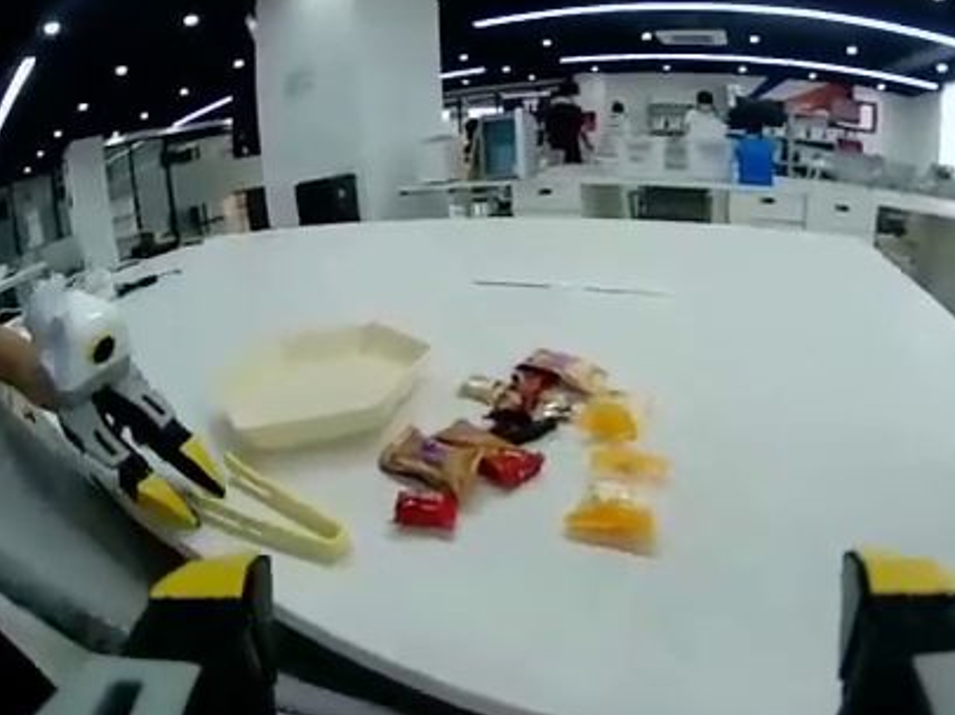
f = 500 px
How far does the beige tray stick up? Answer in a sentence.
Its top is 3.2cm up.

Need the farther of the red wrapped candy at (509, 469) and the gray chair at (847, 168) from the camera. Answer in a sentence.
The gray chair is further.

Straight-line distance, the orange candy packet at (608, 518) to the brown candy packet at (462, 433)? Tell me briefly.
Somewhere around 12.9cm.

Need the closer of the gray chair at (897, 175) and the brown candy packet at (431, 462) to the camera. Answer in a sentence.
The nearer one is the brown candy packet.

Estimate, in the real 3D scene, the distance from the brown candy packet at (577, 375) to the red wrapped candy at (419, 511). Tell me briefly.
About 19.1cm.

